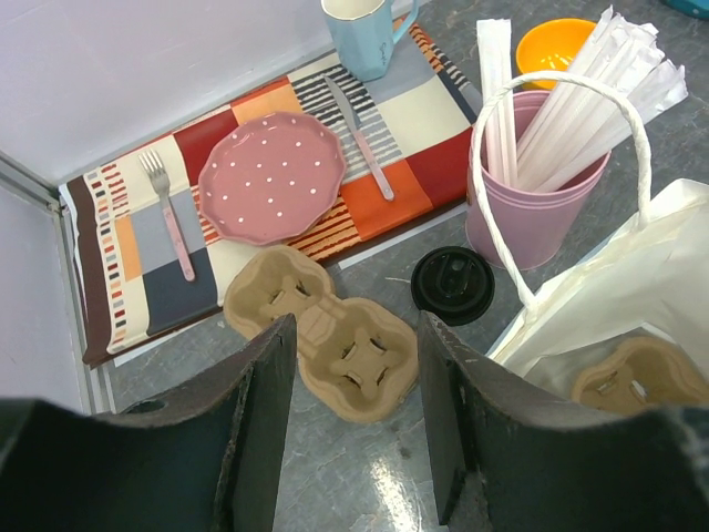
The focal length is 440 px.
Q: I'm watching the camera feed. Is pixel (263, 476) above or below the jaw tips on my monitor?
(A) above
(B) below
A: B
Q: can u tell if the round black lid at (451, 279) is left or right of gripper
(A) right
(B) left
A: A
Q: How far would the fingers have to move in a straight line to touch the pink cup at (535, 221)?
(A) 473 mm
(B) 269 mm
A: B
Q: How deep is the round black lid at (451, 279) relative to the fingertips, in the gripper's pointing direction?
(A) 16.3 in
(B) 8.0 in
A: B
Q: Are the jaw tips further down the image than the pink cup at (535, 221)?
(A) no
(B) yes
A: B
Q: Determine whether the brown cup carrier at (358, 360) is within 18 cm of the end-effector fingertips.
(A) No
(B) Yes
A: A
